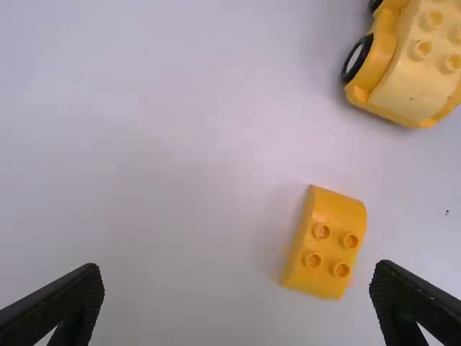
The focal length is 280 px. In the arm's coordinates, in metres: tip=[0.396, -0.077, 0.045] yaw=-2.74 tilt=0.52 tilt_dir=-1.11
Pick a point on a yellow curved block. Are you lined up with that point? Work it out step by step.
Yellow curved block: pixel (328, 237)
Going straight down, the gripper lands at: (242, 240)
Error right in the picture ≈ 0.047 m
Error up in the picture ≈ 0.005 m
Picture right, in the arm's axes = (cos(yaw), sin(yaw)) = (cos(-2.74), sin(-2.74)) = (-0.920, -0.391)
Picture up, in the arm's axes = (-sin(yaw), cos(yaw)) = (0.391, -0.920)
Move = error right × picture right + error up × picture up = 0.047 × (-0.920, -0.391) + 0.005 × (0.391, -0.920) = (-0.041, -0.023) m
New position = tip + move = (0.396, -0.077) + (-0.041, -0.023) = (0.355, -0.100) m
Length of the move = √((-0.041)² + (-0.023)²) = 0.047 m
Lined up (within 0.02 m)? 0.047 ≥ 0.02, so no
